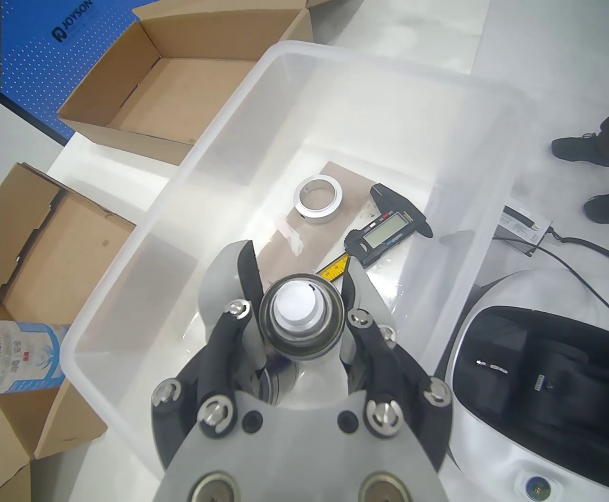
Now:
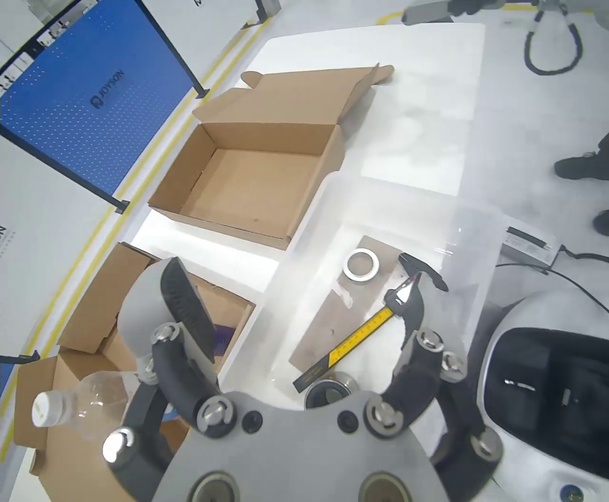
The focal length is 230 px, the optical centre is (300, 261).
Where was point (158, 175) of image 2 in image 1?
hidden
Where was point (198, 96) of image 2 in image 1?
hidden
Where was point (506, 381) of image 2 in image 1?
[478, 361]
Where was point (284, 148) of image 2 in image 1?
[240, 52]
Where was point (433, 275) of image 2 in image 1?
[414, 214]
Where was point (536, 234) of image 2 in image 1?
[525, 212]
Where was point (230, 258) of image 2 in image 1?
[155, 188]
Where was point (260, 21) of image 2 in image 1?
out of view
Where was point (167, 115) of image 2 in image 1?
hidden
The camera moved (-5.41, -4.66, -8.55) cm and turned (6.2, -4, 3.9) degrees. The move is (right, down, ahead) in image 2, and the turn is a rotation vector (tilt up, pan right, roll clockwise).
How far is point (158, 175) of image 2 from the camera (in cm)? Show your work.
Match in image 1: hidden, so can't triangulate
Estimated depth ≈ 200.7 cm
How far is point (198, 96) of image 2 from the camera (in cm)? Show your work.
Match in image 1: hidden, so can't triangulate
Estimated depth ≈ 235.6 cm
